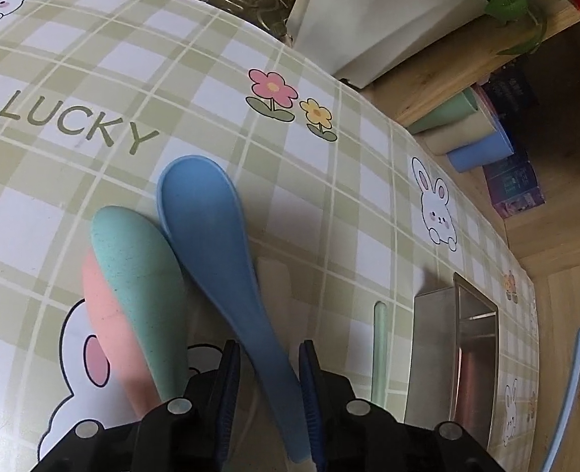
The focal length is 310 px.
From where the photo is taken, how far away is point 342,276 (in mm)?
185

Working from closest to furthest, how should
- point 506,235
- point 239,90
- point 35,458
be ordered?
point 35,458
point 239,90
point 506,235

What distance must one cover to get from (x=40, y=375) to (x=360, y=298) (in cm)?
17.7

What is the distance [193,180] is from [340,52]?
23.1cm

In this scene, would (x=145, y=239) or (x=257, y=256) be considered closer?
(x=145, y=239)

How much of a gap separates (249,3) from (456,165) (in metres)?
0.379

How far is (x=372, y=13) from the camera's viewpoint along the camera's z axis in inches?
8.53

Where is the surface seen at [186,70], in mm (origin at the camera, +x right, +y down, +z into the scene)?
(-64, -109, 173)

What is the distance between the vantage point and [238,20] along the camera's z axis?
0.225 meters

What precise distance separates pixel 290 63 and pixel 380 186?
0.424 feet

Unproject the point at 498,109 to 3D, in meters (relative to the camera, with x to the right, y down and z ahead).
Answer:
(0.447, -0.281, 0.514)

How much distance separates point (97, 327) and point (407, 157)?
0.970 ft

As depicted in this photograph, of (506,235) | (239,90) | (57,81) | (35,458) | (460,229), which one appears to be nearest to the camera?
(35,458)

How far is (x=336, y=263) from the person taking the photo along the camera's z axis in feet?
0.607

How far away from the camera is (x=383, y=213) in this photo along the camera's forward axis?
0.232 metres

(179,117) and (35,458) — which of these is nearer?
(35,458)

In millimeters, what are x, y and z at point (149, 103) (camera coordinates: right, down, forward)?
(-77, -76, 150)

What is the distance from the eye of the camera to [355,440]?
0.214 ft

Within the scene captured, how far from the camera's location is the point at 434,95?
0.869 feet

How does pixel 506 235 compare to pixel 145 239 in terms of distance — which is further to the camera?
pixel 506 235

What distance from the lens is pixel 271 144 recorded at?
0.620 ft

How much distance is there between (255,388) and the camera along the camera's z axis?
0.392 ft

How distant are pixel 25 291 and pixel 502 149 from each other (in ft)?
1.743
